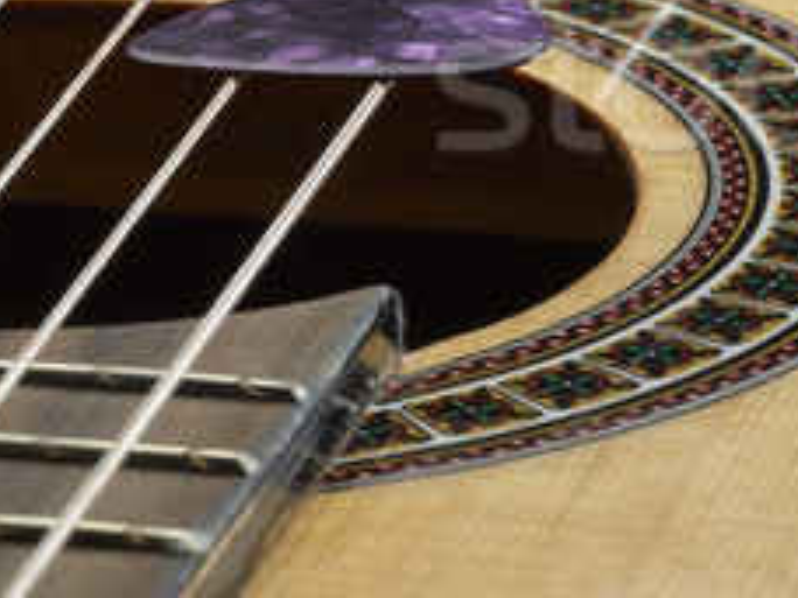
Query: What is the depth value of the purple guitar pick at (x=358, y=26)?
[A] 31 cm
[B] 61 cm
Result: [A]
